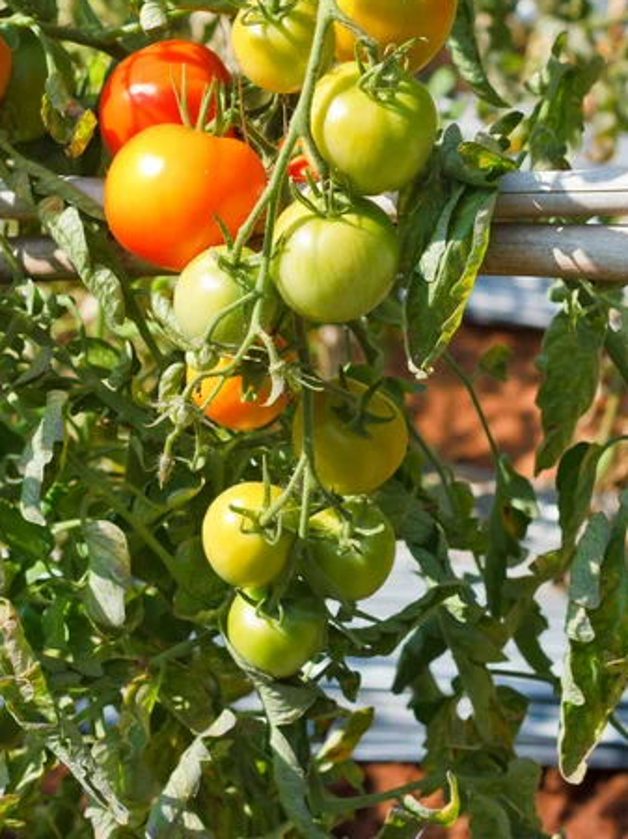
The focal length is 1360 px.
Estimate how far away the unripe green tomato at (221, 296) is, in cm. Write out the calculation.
Edges: (220, 245), (220, 346)
Physical size ≈ 5.7 cm
Size in the image = 346 − 245 = 101 px
Depth = focal length × physical size / size in the image = 1360 × 5.7 / 101 = 76.8 cm
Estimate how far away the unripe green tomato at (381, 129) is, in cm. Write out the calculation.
Edges: (356, 63), (357, 194)
Physical size ≈ 7.2 cm
Size in the image = √((357 − 356)² + (194 − 63)²) = 131 px
Depth = focal length × physical size / size in the image = 1360 × 7.2 / 131 = 74.7 cm
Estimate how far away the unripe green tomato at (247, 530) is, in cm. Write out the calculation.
Edges: (246, 482), (246, 590)
Physical size ≈ 6.7 cm
Size in the image = 590 − 482 = 108 px
Depth = focal length × physical size / size in the image = 1360 × 6.7 / 108 = 84.4 cm
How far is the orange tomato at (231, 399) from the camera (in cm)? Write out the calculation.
Edges: (186, 368), (274, 420)
Physical size ≈ 6.4 cm
Size in the image = √((274 − 186)² + (420 − 368)²) = 102 px
Depth = focal length × physical size / size in the image = 1360 × 6.4 / 102 = 85.3 cm
